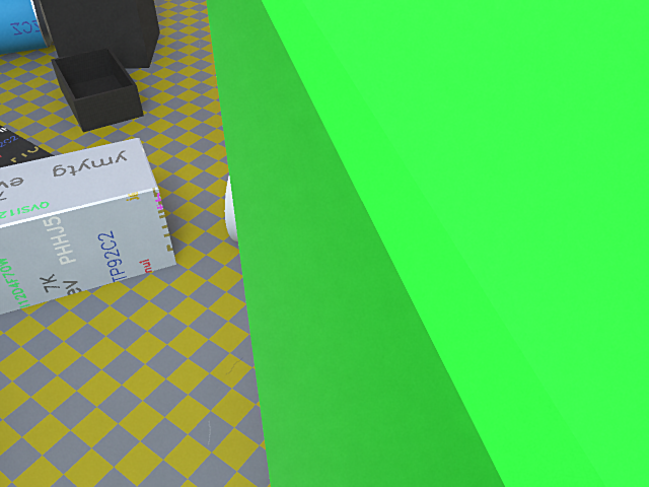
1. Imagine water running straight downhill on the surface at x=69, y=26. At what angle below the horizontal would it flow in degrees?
90
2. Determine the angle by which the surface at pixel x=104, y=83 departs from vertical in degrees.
90
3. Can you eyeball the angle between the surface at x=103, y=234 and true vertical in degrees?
0
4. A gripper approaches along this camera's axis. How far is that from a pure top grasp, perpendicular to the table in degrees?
47
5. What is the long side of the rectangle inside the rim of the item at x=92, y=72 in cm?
6
